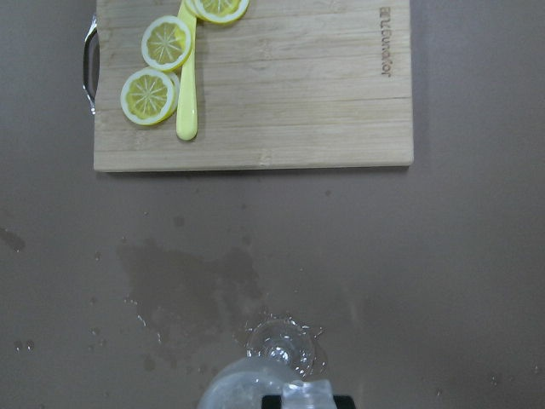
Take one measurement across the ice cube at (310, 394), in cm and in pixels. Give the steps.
Real size ≈ 2.0 cm
Opposite edges: (282, 394), (332, 394)
Size in the image = 332 - 282 = 50 px
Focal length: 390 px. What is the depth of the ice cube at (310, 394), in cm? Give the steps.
Distance from the camera = focal length * real size / size in the image = 390 * 2.0 / 50 = 15.6 cm
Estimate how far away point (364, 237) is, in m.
0.394
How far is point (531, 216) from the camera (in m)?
0.373
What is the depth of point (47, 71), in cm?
45.4
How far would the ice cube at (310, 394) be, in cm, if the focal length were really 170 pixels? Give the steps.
Distance from the camera = focal length * real size / size in the image = 170 * 2.0 / 50 = 6.8 cm
